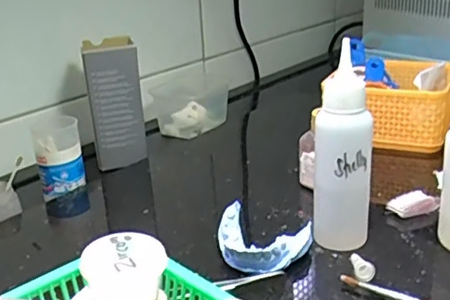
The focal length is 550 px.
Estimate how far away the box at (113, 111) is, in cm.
61.0
